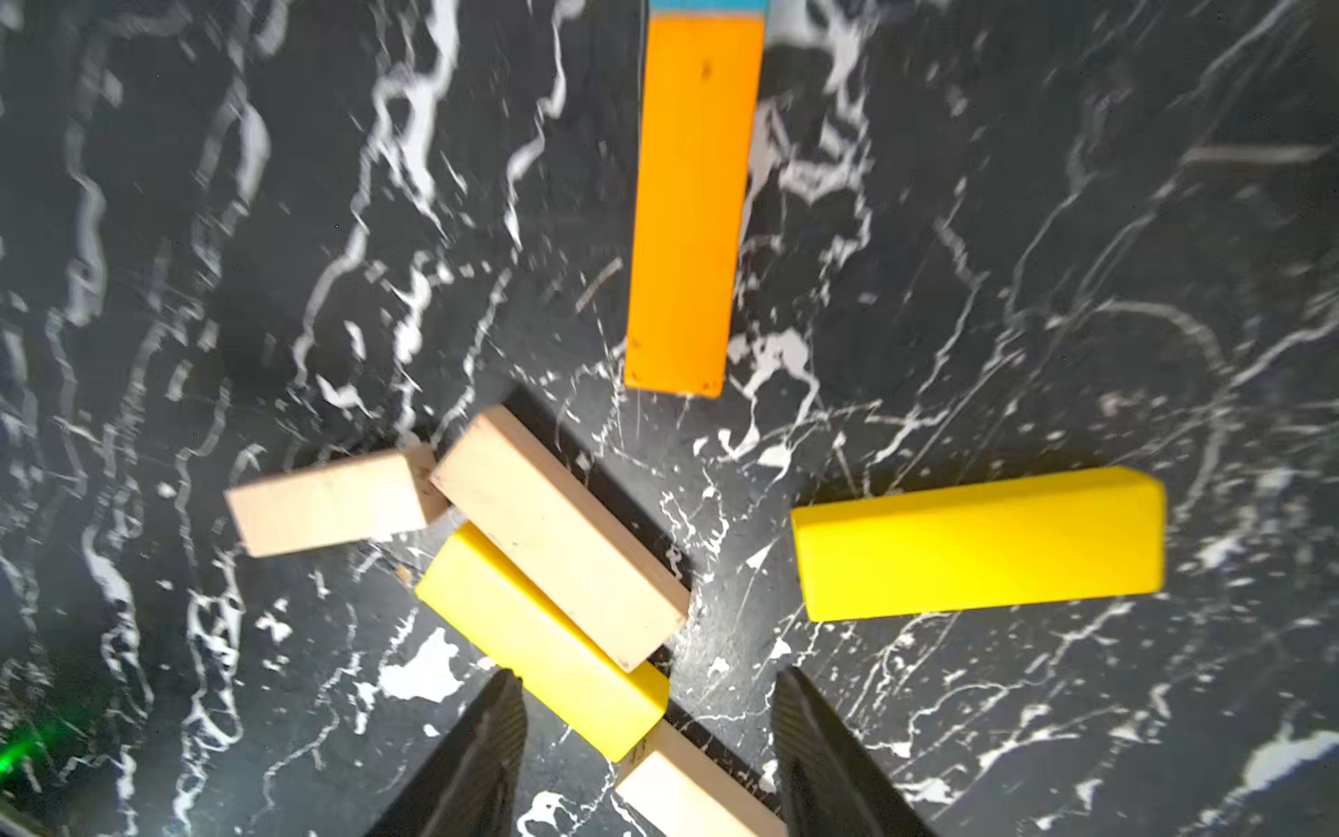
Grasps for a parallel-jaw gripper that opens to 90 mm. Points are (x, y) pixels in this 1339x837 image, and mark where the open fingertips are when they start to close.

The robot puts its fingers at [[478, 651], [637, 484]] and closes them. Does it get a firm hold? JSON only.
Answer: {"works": true}

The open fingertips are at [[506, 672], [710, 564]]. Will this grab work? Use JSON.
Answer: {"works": true}

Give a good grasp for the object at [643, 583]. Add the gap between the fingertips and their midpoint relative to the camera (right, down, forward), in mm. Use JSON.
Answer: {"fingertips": [[552, 704], [612, 473]], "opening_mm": 90, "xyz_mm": [-24, 57, 165]}

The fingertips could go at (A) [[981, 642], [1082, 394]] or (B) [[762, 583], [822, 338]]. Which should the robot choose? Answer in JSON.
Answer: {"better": "A", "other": "slips"}

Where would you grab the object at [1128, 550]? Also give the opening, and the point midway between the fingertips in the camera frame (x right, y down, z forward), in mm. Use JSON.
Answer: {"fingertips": [[945, 442], [958, 621]], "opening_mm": 55, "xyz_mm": [91, 31, 141]}

